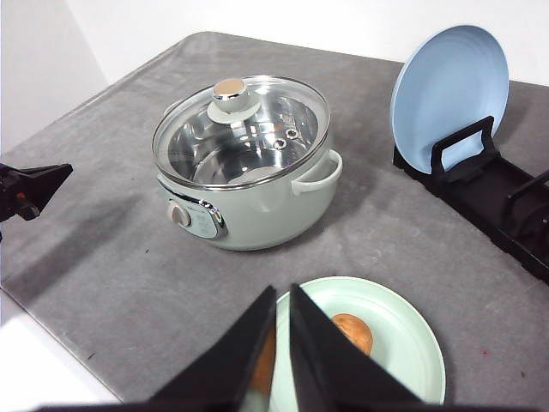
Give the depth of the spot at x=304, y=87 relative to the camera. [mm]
558 mm.
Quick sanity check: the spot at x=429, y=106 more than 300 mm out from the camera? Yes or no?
Yes.
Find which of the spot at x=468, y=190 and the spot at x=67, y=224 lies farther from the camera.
The spot at x=67, y=224.
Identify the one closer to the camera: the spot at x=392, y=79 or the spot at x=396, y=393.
The spot at x=396, y=393.
